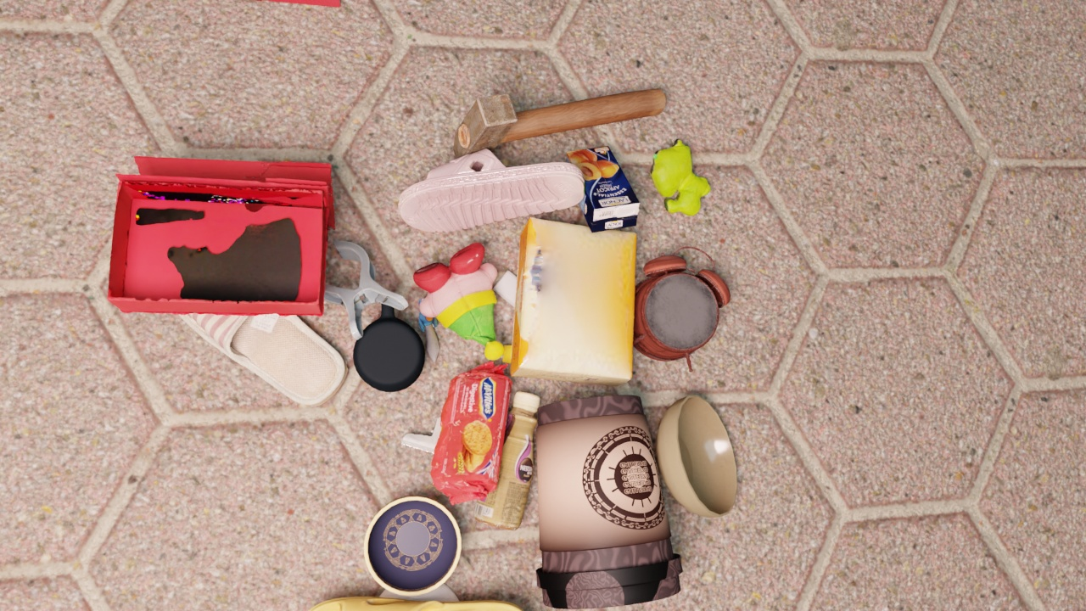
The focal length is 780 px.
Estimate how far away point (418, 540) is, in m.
0.90
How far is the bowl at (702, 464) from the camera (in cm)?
98.0
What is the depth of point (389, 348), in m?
0.90
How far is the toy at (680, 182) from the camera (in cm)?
106.4
